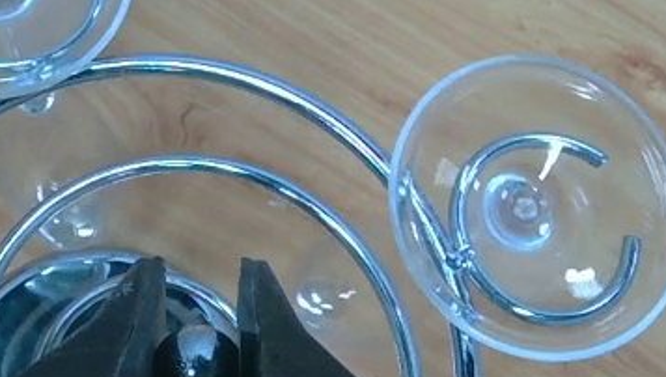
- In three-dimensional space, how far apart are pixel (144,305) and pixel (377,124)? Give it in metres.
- Measured point to point, pixel (144,305) and pixel (377,124) are 0.366 m apart.
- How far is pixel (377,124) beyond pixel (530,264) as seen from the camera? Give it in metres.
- The distance from the camera to pixel (377,124) minus the distance to pixel (530,264) comes out to 0.291 m.
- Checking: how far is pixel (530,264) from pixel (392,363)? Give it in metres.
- The segment joining pixel (530,264) and pixel (392,363) has a length of 0.270 m.
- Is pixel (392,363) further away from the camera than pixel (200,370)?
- Yep
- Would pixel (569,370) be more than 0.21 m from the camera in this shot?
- Yep
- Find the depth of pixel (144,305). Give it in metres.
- The camera's distance to pixel (144,305) comes out to 0.114 m.
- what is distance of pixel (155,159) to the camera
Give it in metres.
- The depth of pixel (155,159) is 0.408 m.
